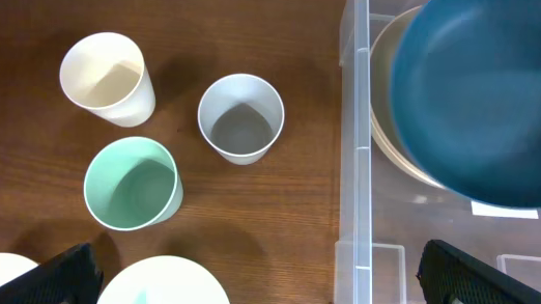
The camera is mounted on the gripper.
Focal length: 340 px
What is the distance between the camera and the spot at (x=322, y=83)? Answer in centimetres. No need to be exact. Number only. 40
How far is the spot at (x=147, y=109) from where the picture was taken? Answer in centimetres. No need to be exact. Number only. 36
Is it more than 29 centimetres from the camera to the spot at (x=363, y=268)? no
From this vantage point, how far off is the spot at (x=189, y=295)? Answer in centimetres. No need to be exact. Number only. 33
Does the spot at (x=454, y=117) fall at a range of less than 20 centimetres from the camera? no
